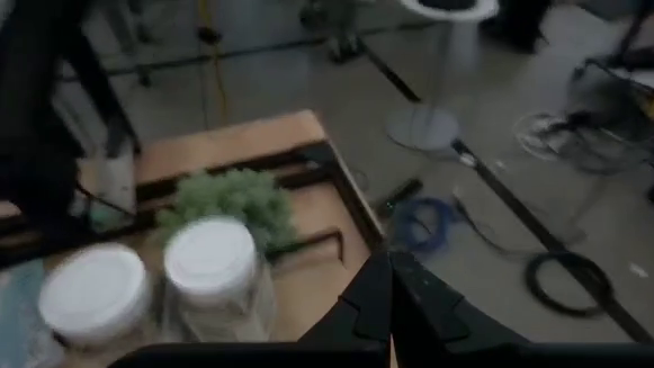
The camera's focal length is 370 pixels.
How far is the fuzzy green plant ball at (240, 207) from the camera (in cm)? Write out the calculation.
Real size: about 11.9 cm
Edge pixels: (174, 197), (290, 215)
Size in pixels = sqrt((290 - 174)^2 + (215 - 197)^2) = 117 px
Distance from the camera = focal length * real size / size in pixels = 370 * 11.9 / 117 = 37.6 cm
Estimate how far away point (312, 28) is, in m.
2.642
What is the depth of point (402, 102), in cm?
209.3
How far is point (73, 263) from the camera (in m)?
0.179
